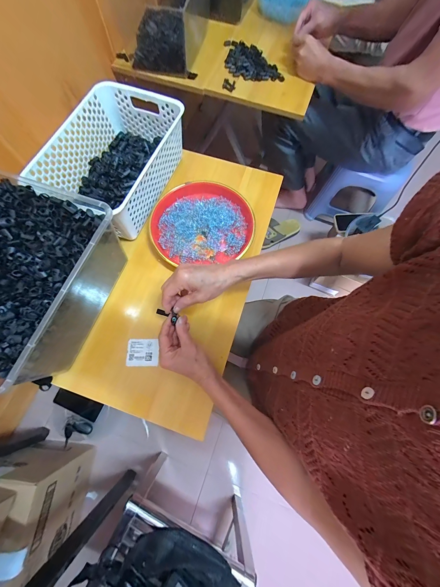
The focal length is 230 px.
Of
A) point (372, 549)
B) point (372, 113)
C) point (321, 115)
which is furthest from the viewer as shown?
point (321, 115)

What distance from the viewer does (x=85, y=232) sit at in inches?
14.44

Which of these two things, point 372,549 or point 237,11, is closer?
point 372,549

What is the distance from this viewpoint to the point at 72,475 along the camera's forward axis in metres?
0.683

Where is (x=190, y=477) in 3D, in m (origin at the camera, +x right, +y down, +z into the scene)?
(-0.101, 0.639, 0.795)

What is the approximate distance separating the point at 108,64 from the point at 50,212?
0.642 metres

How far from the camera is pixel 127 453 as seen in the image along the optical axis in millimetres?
794

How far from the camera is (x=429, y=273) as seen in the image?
0.199 meters

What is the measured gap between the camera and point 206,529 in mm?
735

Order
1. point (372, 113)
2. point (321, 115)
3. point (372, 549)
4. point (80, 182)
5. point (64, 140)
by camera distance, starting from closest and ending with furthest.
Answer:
1. point (372, 549)
2. point (64, 140)
3. point (80, 182)
4. point (372, 113)
5. point (321, 115)

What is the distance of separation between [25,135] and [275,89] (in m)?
0.670

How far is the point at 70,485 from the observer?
0.669 m

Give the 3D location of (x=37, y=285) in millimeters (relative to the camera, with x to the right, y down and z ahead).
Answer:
(-288, -13, 360)

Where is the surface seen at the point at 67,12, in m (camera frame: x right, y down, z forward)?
(-0.370, -0.685, 0.558)

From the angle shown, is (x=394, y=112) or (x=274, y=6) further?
(x=274, y=6)

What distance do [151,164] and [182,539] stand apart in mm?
798

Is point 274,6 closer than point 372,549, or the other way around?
point 372,549

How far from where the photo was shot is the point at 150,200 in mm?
498

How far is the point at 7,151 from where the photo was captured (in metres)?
0.518

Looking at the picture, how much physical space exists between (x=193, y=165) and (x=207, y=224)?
0.646 feet

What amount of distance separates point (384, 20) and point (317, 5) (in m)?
0.217

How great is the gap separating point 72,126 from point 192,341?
500 millimetres

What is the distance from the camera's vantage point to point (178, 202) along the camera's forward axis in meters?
0.524
